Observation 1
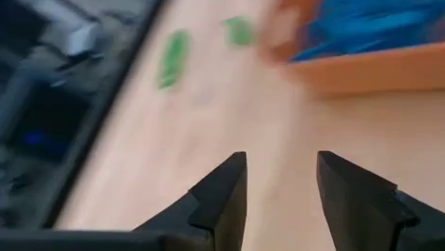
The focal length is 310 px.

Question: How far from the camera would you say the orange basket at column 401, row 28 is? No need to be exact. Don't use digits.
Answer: eighteen centimetres

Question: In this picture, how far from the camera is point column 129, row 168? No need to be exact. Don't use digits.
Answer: thirty-seven centimetres

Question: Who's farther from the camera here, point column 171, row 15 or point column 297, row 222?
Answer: point column 171, row 15

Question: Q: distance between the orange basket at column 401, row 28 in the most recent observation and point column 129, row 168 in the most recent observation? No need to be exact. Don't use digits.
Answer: thirty-one centimetres

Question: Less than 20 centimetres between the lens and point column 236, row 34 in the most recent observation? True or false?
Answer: false

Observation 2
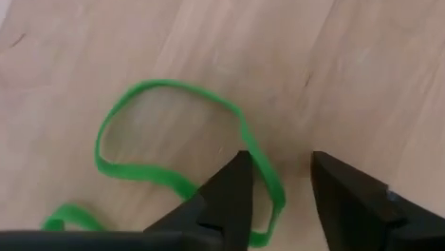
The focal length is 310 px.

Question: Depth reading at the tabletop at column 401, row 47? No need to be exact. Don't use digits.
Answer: ten centimetres

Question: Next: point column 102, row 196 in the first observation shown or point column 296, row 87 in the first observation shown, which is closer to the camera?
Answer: point column 296, row 87 in the first observation shown

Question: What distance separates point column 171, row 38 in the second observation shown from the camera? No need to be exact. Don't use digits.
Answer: ten centimetres

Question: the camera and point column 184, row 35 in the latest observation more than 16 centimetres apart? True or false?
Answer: false

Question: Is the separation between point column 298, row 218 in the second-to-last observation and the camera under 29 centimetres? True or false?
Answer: true

